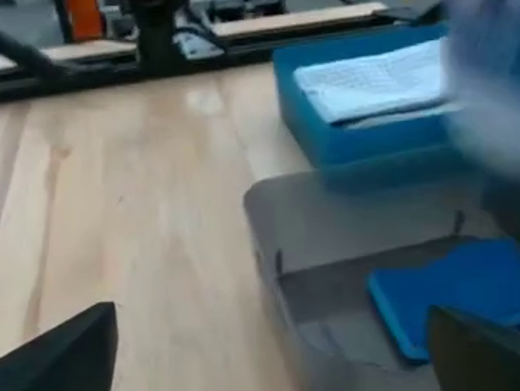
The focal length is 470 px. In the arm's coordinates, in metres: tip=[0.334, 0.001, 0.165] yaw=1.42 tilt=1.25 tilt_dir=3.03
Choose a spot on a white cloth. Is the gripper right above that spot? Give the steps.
White cloth: at (374, 81)
Spot straight below the gripper: below the image
Offset right in the image ≈ 0.110 m
Offset up in the image ≈ 0.368 m
Image right, in the arm's axes = (cos(yaw), sin(yaw)) = (cos(1.42), sin(1.42)) = (0.150, 0.989)
Image up, in the arm's axes = (-sin(yaw), cos(yaw)) = (-0.989, 0.150)
Move = offset right × image right + offset up × image up = 0.110 × (0.150, 0.989) + 0.368 × (-0.989, 0.150) = (-0.347, 0.164) m
Target = tip + move = (0.334, 0.001) + (-0.347, 0.164) = (-0.013, 0.165) m
Length of the move = √((-0.347)² + 0.164²) = 0.384 m
Lined up (within 0.02 m)? 0.384 ≥ 0.02, so no
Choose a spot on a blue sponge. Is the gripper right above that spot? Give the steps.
Blue sponge: at (467, 293)
Spot straight below the gripper: below the image
Offset right in the image ≈ 0.121 m
Offset up in the image ≈ 0.135 m
Image right, in the arm's axes = (cos(yaw), sin(yaw)) = (cos(1.42), sin(1.42)) = (0.150, 0.989)
Image up, in the arm's axes = (-sin(yaw), cos(yaw)) = (-0.989, 0.150)
Move = offset right × image right + offset up × image up = 0.121 × (0.150, 0.989) + 0.135 × (-0.989, 0.150) = (-0.115, 0.140) m
Target = tip + move = (0.334, 0.001) + (-0.115, 0.140) = (0.219, 0.141) m
Length of the move = √((-0.115)² + 0.140²) = 0.181 m
Lined up (within 0.02 m)? 0.181 ≥ 0.02, so no
